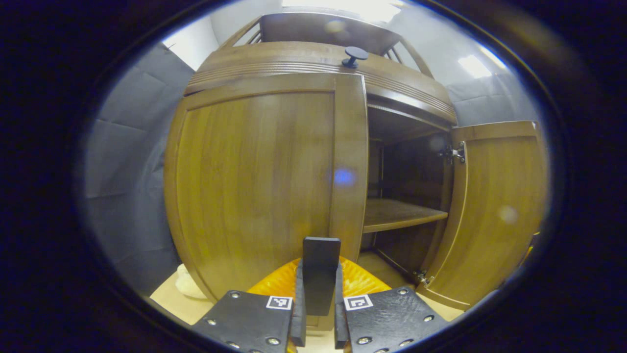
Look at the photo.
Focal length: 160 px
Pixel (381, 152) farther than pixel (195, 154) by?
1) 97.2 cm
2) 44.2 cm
2) 44.2 cm

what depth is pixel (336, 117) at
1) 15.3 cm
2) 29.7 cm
1) 15.3 cm

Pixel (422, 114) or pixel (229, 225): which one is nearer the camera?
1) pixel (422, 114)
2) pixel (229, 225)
2) pixel (229, 225)

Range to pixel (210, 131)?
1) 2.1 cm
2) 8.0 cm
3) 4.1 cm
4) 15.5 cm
4) 15.5 cm

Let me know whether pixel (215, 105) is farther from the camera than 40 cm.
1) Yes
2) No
2) No

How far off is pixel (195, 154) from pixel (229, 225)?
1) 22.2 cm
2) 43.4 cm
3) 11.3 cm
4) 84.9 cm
3) 11.3 cm

